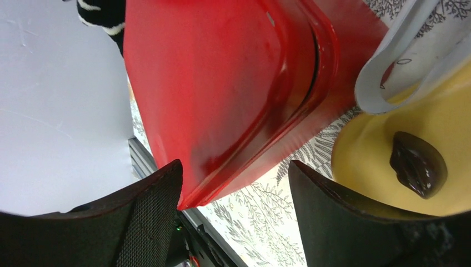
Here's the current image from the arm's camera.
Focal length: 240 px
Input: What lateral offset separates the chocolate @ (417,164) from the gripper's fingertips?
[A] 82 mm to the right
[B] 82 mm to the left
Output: A
